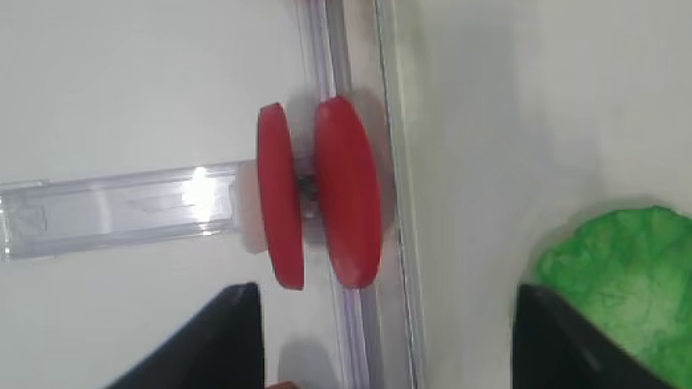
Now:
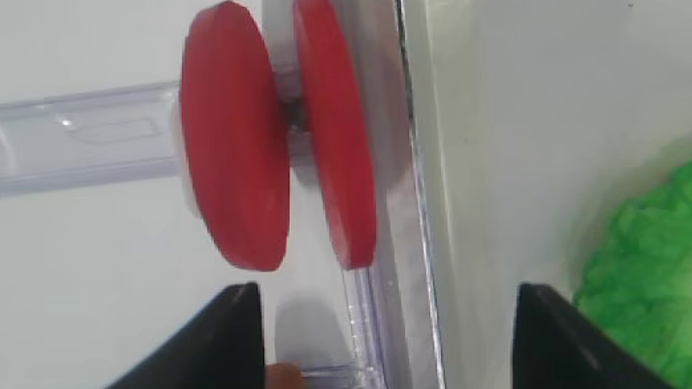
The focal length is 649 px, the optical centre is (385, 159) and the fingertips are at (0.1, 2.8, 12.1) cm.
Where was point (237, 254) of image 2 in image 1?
[285, 279]
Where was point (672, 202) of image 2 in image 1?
[578, 251]
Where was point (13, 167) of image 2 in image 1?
[84, 229]
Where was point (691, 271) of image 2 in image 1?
[595, 303]
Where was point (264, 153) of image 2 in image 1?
[293, 208]
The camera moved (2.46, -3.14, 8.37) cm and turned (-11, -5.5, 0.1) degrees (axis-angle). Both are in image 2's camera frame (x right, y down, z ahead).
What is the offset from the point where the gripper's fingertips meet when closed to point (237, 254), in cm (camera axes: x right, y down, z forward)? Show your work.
In image 1: (285, 279)
Lens distortion: small
Without the rotation = (285, 279) rotated by (11, 5.5, -0.1) degrees = (349, 153)
Disparity in x = 349 - 237 = 112 px
Pixels from centre = 349 - 385 = -36 px
Depth = (focal length · move right - pixels from centre · move ahead) / disparity = (649 · 2.46 - (-36) · 8.37) / 112 = (1596.54 - (-301.32)) / 112 = 1897.86 / 112 = 16.9 cm
Right of the camera = (x - centre x) · depth / focal length = (237 - 385) · 16.9 / 649 = -3.9 cm
Down from the camera = (y - centre y) · depth / focal length = (254 - 159) · 16.9 / 649 = 2.5 cm
From the fingertips = (right, down, depth) - fingertips = (-3.9, 2.5, 16.9) - (0.1, 2.8, 12.1) = (-4.0, -0.3, 4.8) cm
Is that point where the fingertips would close? no
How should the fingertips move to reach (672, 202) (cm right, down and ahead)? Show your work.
In image 1: (578, 251)
Lens distortion: small
Without the rotation = (578, 251) rotated by (11, 5.5, -0.1) degrees = (646, 126)
Disparity in y = 126 - 202 = -76 px
Pixels from centre = 126 - 159 = -33 px
Depth = (focal length · move down - pixels from centre · move ahead) / disparity = (649 · (-3.14) - (-33) · 8.37) / (-76) = (-2037.86 - (-276.21)) / (-76) = -1761.65 / (-76) = 23.2 cm
Right of the camera = (x - centre x) · depth / focal length = (672 - 385) · 23.2 / 649 = 10.3 cm
Down from the camera = (y - centre y) · depth / focal length = (202 - 159) · 23.2 / 649 = 1.5 cm
From the fingertips = (right, down, depth) - fingertips = (10.3, 1.5, 23.2) - (0.1, 2.8, 12.1) = (10.2, -1.3, 11.1) cm
Is that point where the fingertips would close? no
